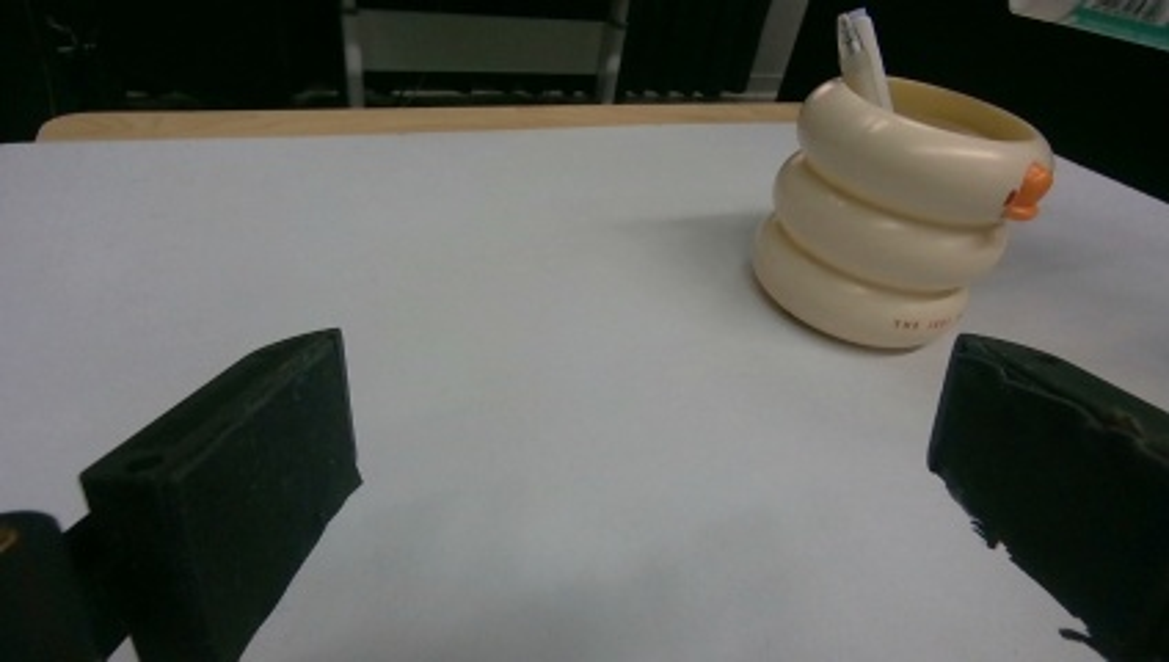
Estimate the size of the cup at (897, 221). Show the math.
Real size ≈ 12.8 cm
Edges: (853, 340), (947, 90)
Size in the image = sqrt((947 - 853)^2 + (340 - 90)^2) = 267 px
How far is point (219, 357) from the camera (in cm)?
21.2
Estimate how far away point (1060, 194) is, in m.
0.49
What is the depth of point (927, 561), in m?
0.19
